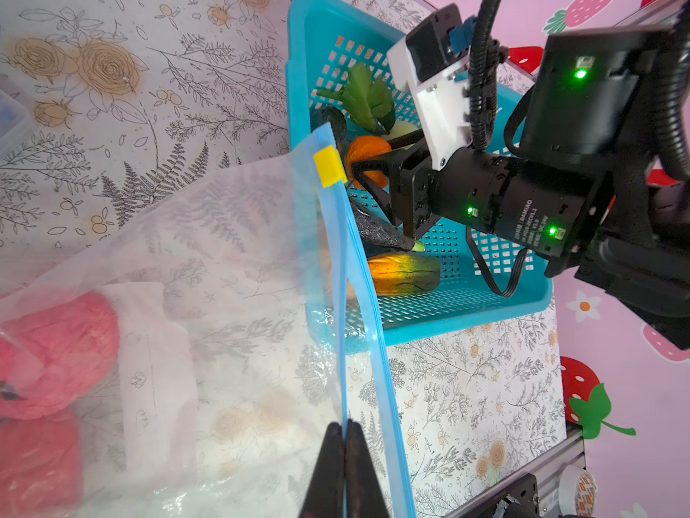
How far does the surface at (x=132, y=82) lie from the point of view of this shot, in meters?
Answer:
about 0.253 m
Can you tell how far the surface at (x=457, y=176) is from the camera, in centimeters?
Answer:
about 23.6 cm
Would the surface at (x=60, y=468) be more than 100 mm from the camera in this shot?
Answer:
yes
